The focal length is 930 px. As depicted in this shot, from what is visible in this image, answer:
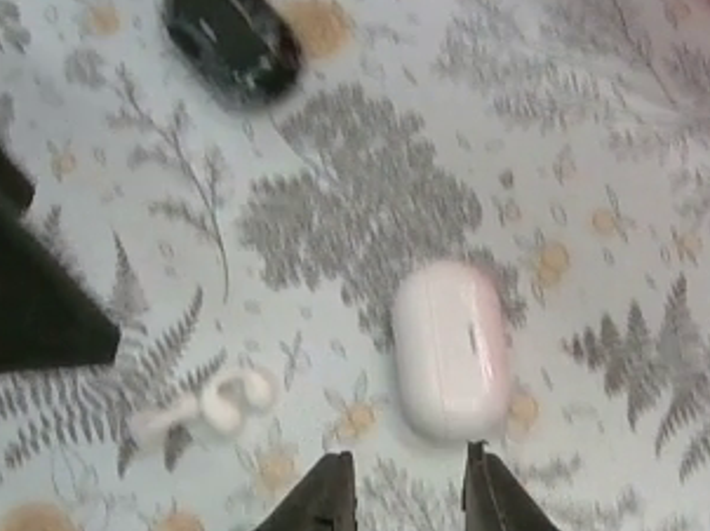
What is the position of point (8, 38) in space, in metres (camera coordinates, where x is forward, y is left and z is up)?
(0.417, 0.148, 0.096)

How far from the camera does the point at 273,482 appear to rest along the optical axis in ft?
1.119

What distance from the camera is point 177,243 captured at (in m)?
0.377

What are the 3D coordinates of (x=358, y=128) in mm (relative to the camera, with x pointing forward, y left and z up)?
(382, -2, 55)

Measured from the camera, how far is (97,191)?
388 mm

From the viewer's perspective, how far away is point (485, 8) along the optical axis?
391 mm

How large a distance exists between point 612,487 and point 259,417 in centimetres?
13.3

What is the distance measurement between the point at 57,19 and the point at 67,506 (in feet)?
0.682

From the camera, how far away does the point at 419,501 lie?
332mm

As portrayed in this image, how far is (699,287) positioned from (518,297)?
0.225ft

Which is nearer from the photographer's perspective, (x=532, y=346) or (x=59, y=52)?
(x=532, y=346)

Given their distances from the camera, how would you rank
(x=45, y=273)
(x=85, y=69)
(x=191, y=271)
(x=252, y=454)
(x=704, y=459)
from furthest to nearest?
(x=85, y=69), (x=191, y=271), (x=252, y=454), (x=704, y=459), (x=45, y=273)

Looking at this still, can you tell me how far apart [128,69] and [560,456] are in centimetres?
24.0

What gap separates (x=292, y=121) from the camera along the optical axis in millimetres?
387

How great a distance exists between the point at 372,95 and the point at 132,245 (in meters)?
0.114

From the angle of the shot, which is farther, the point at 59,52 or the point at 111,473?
the point at 59,52

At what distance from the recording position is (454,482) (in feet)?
1.090

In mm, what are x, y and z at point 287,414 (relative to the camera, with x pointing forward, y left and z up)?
(348, 25, -57)

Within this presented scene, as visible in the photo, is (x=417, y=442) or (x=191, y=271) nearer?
(x=417, y=442)

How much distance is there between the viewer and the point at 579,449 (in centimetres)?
33.0

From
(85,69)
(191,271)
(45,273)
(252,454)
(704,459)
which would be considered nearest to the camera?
(45,273)

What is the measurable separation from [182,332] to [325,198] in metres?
0.077

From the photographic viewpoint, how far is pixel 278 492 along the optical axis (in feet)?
1.115
